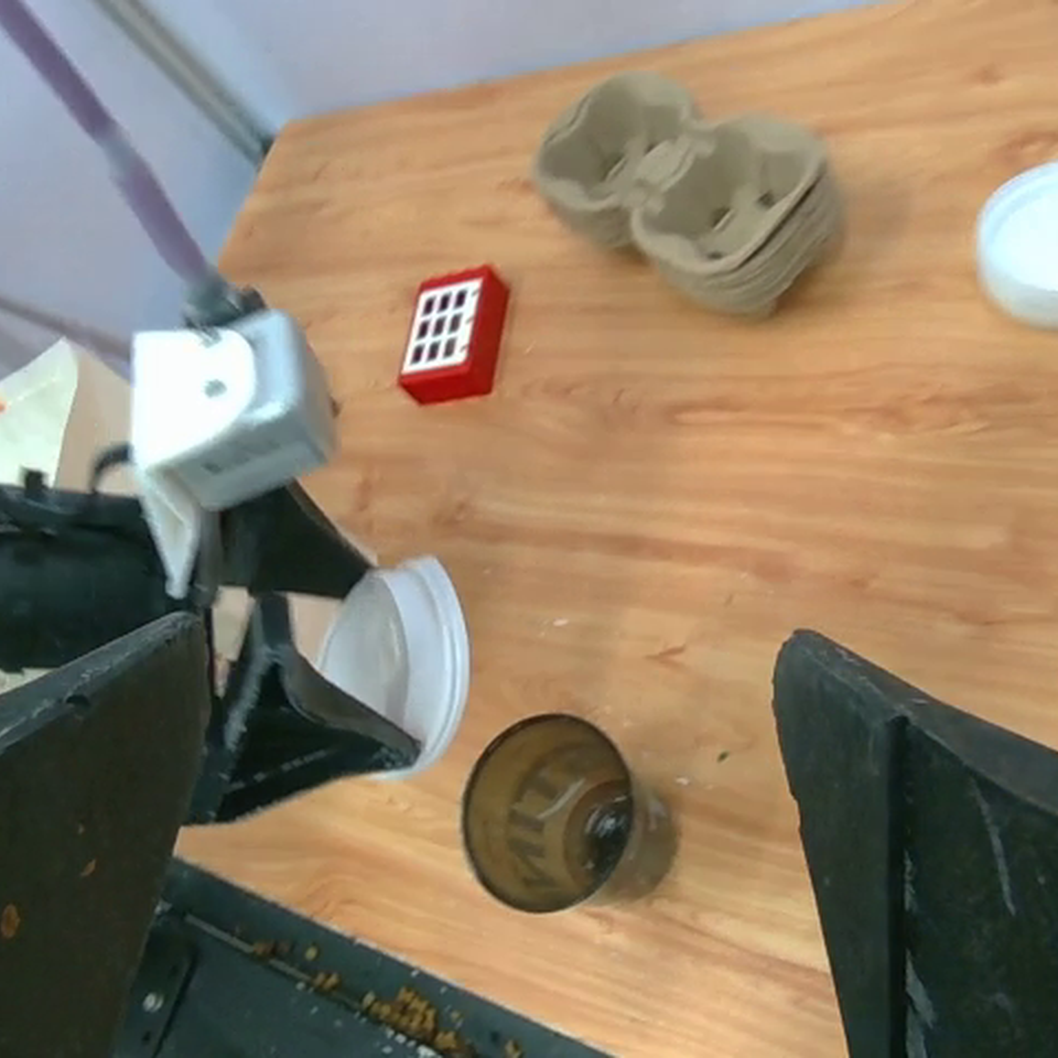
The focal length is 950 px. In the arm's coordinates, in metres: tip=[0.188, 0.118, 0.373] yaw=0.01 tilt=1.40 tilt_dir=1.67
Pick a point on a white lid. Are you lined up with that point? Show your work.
White lid: at (395, 649)
Going straight down, the gripper lands at: (883, 898)
Error right in the picture ~ -0.129 m
Error up in the picture ~ 0.073 m
Picture right, in the arm's axes = (cos(yaw), sin(yaw)) = (cos(0.01), sin(0.01)) = (1.000, 0.010)
Picture up, in the arm's axes = (-sin(yaw), cos(yaw)) = (-0.010, 1.000)
Move = error right * picture right + error up * picture up = -0.129 * (1.000, 0.010) + 0.073 * (-0.010, 1.000) = (-0.130, 0.072) m
Goal = tip + move = (0.188, 0.118) + (-0.130, 0.072) = (0.058, 0.190) m
Distance to move = sqrt((-0.130)**2 + 0.072**2) = 0.149 m
Lined up (within 0.02 m)? 0.149 >= 0.02, so no
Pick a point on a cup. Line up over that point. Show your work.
Cup: at (571, 838)
Going straight down, the gripper lands at: (883, 898)
Error right in the picture ~ -0.152 m
Error up in the picture ~ 0.039 m
Picture right, in the arm's axes = (cos(yaw), sin(yaw)) = (cos(0.01), sin(0.01)) = (1.000, 0.010)
Picture up, in the arm's axes = (-sin(yaw), cos(yaw)) = (-0.010, 1.000)
Move = error right * picture right + error up * picture up = -0.152 * (1.000, 0.010) + 0.039 * (-0.010, 1.000) = (-0.152, 0.037) m
Goal = tip + move = (0.188, 0.118) + (-0.152, 0.037) = (0.036, 0.155) m
Distance to move = sqrt((-0.152)**2 + 0.037**2) = 0.156 m
Lined up before the move (within 0.02 m)? 0.156 >= 0.02, so no
